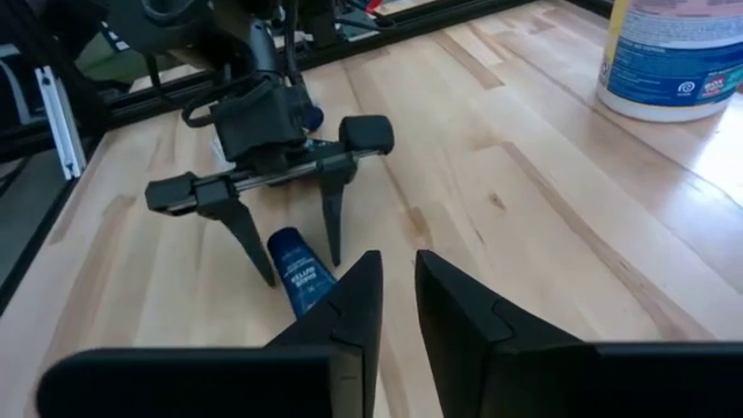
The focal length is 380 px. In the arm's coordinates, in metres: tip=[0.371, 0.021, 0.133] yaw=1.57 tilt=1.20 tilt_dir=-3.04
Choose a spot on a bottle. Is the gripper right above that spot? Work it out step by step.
Bottle: pixel (308, 280)
Spot straight below the gripper: below the picture
Offset right in the picture ≈ -0.086 m
Offset up in the picture ≈ 0.092 m
Picture right, in the arm's axes = (cos(yaw), sin(yaw)) = (cos(1.57), sin(1.57)) = (0.001, 1.000)
Picture up, in the arm's axes = (-sin(yaw), cos(yaw)) = (-1.000, 0.001)
Move = offset right · picture right + offset up · picture up = -0.086 · (0.001, 1.000) + 0.092 · (-1.000, 0.001) = (-0.092, -0.086) m
Goal = tip + move = (0.371, 0.021) + (-0.092, -0.086) = (0.279, -0.065) m
Length of the move = √((-0.092)² + (-0.086)²) = 0.126 m
Lined up (within 0.02 m)? 0.126 ≥ 0.02, so no
